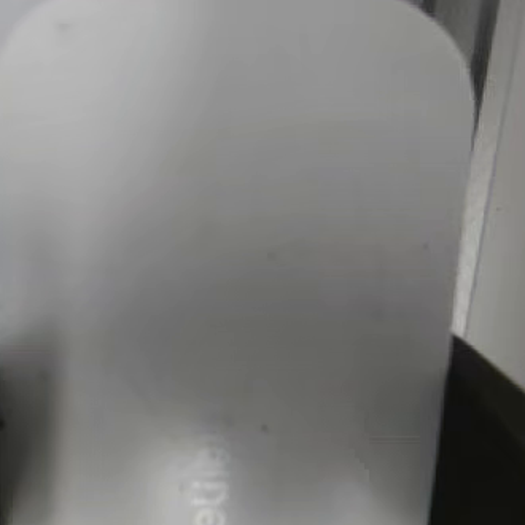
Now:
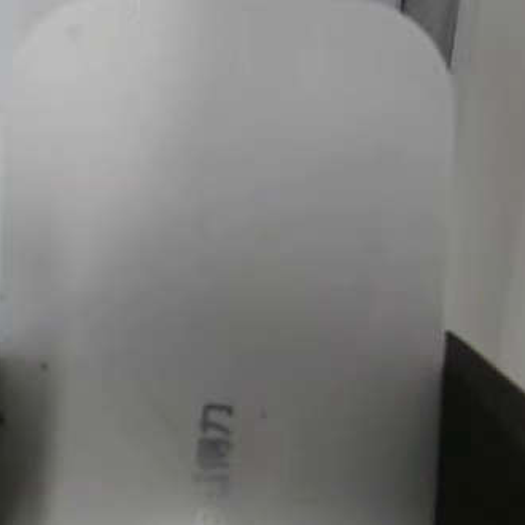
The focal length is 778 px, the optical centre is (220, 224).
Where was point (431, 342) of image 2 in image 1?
moved
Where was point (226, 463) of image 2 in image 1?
moved
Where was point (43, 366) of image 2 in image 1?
moved
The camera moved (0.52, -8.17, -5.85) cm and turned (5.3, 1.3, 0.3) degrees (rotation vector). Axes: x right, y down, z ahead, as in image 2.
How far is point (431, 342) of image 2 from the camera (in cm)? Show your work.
In image 1: it moved, so can't triangulate
Depth ≈ 10.5 cm
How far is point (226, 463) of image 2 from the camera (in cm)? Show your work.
In image 1: it moved, so can't triangulate
Depth ≈ 10.4 cm
